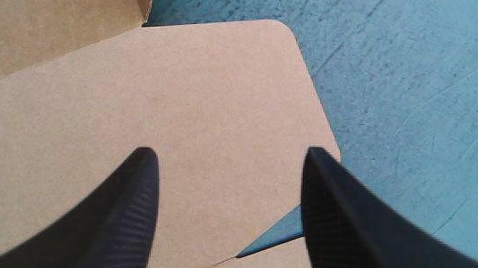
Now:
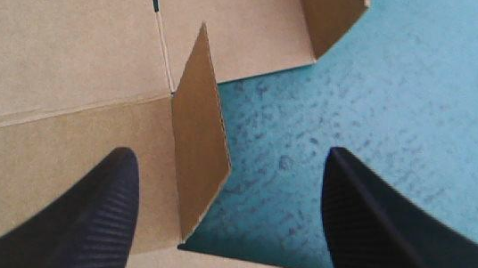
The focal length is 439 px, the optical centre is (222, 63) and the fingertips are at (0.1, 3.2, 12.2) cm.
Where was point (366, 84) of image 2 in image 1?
out of view
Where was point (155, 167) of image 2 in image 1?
out of view
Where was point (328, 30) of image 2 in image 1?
out of view
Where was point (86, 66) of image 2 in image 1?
out of view
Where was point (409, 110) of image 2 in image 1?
out of view
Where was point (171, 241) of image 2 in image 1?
[136, 23]
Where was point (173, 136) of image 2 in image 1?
out of view
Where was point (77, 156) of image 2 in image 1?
out of view
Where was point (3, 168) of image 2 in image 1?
out of view
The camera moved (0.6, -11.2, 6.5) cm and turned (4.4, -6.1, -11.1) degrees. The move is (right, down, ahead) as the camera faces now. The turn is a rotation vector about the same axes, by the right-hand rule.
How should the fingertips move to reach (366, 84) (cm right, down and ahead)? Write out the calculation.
In image 1: out of view, so can't triangulate
Estimated depth ~ 29.7 cm
Right of the camera = (x - centre x) * depth / focal length = (366 - 222) * 29.7 / 439 = 9.7 cm
Down from the camera = (y - centre y) * depth / focal length = (84 - 63) * 29.7 / 439 = 1.4 cm
Offset = (right, down, depth) - fingertips = (9.7, 1.4, 29.7) - (0.1, 3.2, 12.2) = (9.6, -1.8, 17.5) cm
Would closing now pinch that exact spot? no
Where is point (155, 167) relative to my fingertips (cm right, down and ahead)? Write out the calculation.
In image 1: out of view, so can't triangulate
Estimated depth ~ 27.9 cm
Right of the camera = (x - centre x) * depth / focal length = (155 - 222) * 27.9 / 439 = -4.3 cm
Down from the camera = (y - centre y) * depth / focal length = (167 - 63) * 27.9 / 439 = 6.6 cm
Offset = (right, down, depth) - fingertips = (-4.3, 6.6, 27.9) - (0.1, 3.2, 12.2) = (-4.4, 3.4, 15.7) cm
Would closing now pinch that exact spot? no
